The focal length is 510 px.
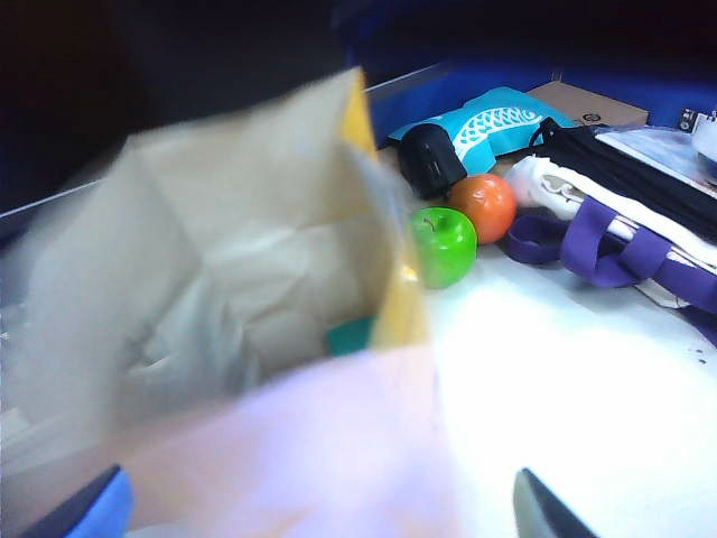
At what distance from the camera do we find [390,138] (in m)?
0.676

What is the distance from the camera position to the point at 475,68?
73.7 centimetres

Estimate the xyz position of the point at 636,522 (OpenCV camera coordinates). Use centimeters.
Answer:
(18.1, 17.0, 34.3)

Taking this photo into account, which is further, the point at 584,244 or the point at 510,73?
the point at 510,73

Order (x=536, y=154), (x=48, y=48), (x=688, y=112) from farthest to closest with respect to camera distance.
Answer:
1. (x=688, y=112)
2. (x=536, y=154)
3. (x=48, y=48)

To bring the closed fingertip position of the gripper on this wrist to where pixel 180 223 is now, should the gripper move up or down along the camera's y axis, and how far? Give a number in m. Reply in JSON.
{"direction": "up", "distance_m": 0.060}

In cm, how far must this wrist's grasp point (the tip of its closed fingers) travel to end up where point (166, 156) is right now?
17.0

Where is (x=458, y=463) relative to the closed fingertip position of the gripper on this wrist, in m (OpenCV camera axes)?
(0.077, 0.106, 0.285)

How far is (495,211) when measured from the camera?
530mm

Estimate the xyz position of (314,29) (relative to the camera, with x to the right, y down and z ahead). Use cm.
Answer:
(-4.3, -19.1, 40.5)

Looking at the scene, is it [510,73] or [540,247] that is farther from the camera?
[510,73]

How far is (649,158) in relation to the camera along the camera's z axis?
0.575m

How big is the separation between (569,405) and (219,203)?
1.066 ft

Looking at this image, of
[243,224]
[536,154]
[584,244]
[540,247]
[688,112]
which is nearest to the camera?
[243,224]

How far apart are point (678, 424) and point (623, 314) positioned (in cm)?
11.9

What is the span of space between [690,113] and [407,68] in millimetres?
453

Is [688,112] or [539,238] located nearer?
[539,238]

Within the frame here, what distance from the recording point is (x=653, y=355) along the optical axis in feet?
1.472

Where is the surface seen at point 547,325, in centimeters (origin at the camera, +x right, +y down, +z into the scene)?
(16.9, 5.2, 48.1)

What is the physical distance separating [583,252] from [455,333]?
140 millimetres

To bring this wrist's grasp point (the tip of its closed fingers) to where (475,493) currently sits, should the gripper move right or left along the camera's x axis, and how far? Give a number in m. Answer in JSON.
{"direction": "right", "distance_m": 0.085}

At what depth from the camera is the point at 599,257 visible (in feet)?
1.606

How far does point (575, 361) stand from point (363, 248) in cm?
28.1

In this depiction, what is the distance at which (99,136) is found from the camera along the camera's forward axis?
346 mm

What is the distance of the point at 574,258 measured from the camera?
0.476m

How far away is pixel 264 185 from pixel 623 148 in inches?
19.56

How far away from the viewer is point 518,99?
740mm
